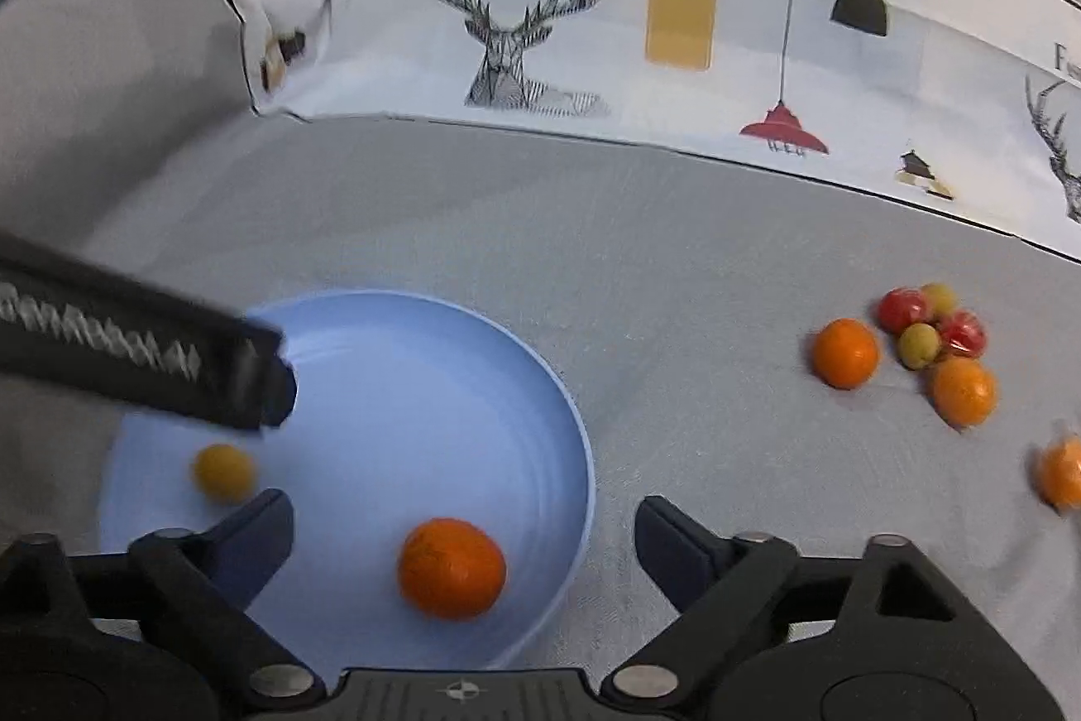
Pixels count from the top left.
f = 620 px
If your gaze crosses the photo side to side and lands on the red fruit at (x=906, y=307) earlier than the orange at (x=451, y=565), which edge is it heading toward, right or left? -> left
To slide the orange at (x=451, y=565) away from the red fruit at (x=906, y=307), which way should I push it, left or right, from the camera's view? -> left
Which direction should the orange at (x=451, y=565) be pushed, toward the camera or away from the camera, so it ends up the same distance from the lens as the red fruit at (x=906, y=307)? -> away from the camera
